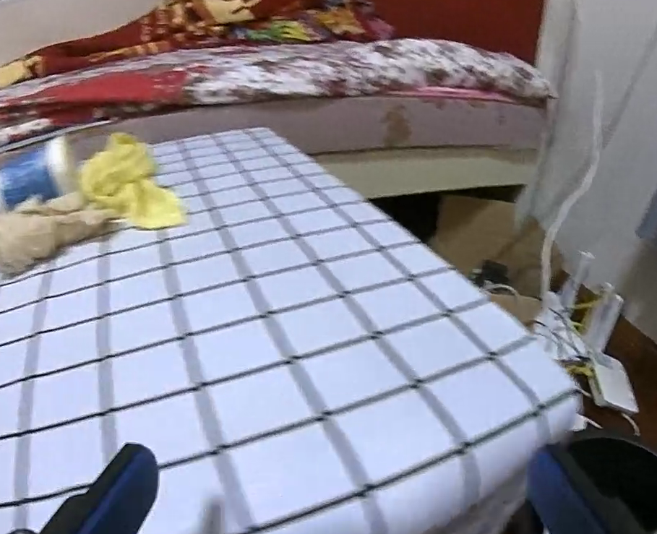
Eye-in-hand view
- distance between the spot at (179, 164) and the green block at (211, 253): not in the image
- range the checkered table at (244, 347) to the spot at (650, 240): 0.73 m
